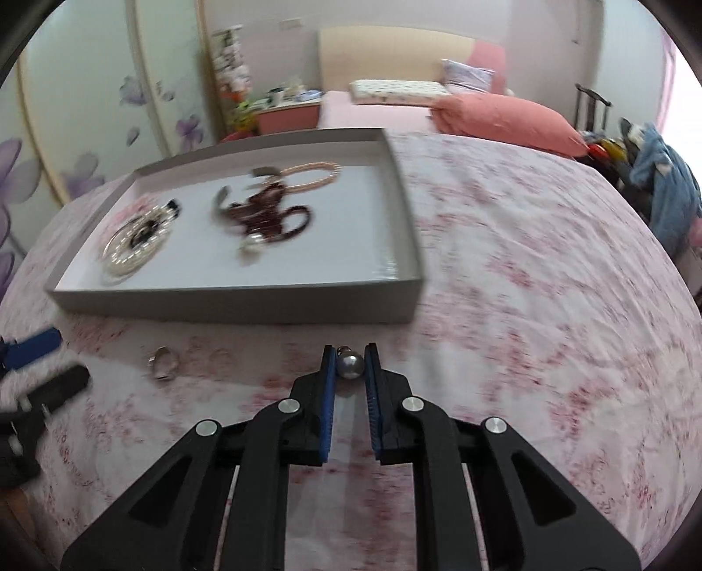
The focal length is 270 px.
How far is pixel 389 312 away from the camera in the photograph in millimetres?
131

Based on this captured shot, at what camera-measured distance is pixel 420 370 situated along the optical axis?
12.4cm

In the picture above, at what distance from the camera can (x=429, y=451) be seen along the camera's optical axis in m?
0.06

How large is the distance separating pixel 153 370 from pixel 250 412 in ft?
0.23

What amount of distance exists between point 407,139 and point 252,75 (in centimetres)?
209.3

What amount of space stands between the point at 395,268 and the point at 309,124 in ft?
6.15

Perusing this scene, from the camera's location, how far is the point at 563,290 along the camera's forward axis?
0.489 feet

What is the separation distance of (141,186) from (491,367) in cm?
41.6

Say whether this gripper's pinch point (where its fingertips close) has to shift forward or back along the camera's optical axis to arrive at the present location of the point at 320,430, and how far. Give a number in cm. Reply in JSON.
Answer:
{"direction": "back", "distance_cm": 5.9}

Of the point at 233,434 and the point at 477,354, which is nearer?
the point at 233,434

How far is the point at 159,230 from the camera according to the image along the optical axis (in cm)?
19.4

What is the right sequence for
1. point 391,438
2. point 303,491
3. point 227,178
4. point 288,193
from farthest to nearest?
point 227,178
point 288,193
point 303,491
point 391,438

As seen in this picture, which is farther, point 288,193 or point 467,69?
point 467,69

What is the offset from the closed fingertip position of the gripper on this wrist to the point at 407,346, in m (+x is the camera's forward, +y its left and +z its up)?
(0.004, -0.028, 0.006)

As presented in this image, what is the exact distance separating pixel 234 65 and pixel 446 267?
84.70 inches

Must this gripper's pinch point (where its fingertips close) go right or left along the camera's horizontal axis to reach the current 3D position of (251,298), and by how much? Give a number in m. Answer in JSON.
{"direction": "left", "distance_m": 0.047}

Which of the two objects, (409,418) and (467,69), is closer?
(409,418)

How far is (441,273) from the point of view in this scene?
162 mm

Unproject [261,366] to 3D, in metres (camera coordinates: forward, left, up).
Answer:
(0.129, 0.045, -0.041)

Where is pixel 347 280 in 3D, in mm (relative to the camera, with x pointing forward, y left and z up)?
(160, 2, 3)

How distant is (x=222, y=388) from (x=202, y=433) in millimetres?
64

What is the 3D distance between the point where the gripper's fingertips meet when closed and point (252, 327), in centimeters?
5.9

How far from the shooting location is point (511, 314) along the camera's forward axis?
140 mm

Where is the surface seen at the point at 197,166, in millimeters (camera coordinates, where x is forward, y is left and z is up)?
(260, 180, 140)

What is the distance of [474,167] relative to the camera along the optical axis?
0.26m

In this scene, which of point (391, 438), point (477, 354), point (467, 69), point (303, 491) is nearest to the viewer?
point (391, 438)

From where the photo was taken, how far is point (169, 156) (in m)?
1.23
